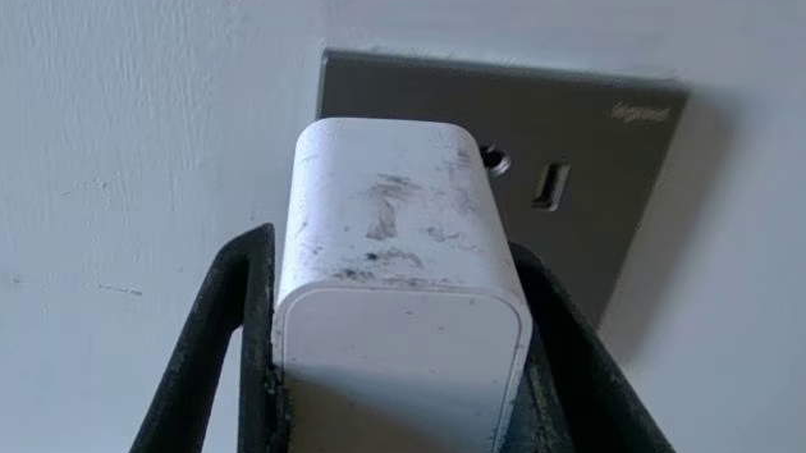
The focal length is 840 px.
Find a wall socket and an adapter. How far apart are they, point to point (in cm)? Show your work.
Wall socket: at (575, 168), depth ≈ 20.9 cm
Adapter: at (399, 358), depth ≈ 9.6 cm
Offset across the image ≈ 6.9 cm
Depth offset = 20.9 - 9.6 = 11.3 cm
Total distance = √(offset across the image² + depth offset²) = √(6.9² + 11.3²) = 13.2 cm
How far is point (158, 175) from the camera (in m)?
0.23
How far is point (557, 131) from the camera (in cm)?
20.3
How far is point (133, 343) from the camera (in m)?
0.27
